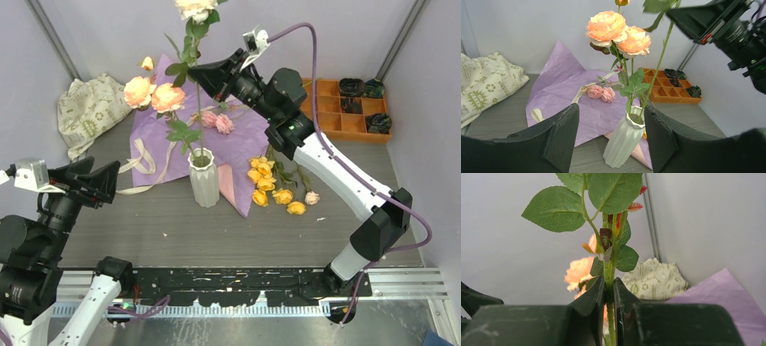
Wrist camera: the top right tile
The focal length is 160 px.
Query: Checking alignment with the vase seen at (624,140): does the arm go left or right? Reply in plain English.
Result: To bring the tool in line with the vase seen at (624,140), nudge it right.
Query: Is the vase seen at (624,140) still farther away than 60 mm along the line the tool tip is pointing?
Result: yes
